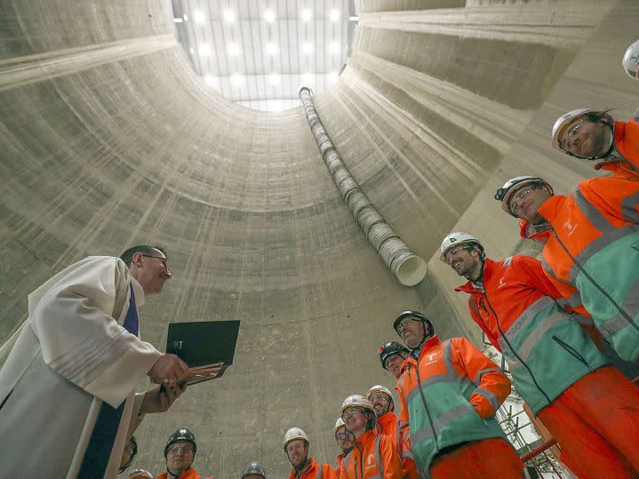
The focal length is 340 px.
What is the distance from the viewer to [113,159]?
225 inches

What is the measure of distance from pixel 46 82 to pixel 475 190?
6193 millimetres

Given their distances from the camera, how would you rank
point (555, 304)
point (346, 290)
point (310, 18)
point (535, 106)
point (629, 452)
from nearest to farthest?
point (629, 452) → point (555, 304) → point (535, 106) → point (346, 290) → point (310, 18)

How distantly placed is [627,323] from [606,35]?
284cm

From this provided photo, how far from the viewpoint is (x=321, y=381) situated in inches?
192

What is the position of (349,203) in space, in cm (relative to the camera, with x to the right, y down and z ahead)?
(63, -76, 708)

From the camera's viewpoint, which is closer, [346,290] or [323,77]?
[346,290]

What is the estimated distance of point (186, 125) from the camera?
26.6 feet

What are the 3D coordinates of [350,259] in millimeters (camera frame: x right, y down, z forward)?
(582, 384, 6335)

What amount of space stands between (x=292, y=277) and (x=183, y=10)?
15.1 m

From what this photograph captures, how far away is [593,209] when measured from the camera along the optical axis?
197 cm

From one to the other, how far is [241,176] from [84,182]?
338 cm

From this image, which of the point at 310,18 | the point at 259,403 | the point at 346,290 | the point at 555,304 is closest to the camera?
the point at 555,304

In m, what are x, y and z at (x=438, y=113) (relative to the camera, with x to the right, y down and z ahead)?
(2.10, -2.22, 5.96)

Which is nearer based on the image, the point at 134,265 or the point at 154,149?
the point at 134,265

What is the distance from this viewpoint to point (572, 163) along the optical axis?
10.7 ft

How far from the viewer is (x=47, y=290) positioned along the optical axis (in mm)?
1615

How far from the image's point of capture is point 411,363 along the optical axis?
108 inches

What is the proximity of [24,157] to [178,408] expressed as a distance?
12.3 ft

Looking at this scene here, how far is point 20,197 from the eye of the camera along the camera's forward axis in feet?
13.4

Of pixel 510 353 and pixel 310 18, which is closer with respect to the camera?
pixel 510 353

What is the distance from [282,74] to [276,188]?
12.7 m

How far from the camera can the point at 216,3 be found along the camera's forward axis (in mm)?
15468
